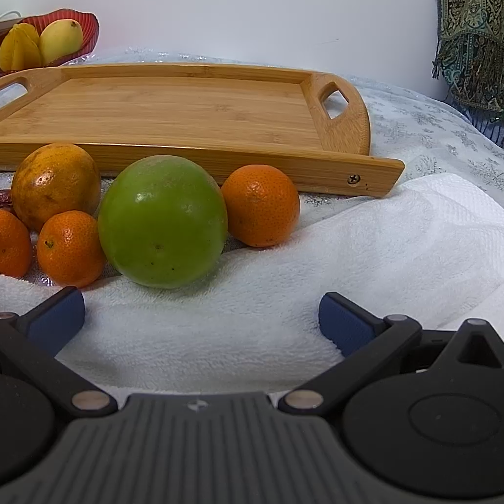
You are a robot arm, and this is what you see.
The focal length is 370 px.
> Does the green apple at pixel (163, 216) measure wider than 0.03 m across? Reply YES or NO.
YES
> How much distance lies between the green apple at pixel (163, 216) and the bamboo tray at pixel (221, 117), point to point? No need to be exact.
19 cm
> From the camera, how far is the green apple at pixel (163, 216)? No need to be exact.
14 cm
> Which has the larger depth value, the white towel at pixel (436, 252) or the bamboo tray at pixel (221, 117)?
the bamboo tray
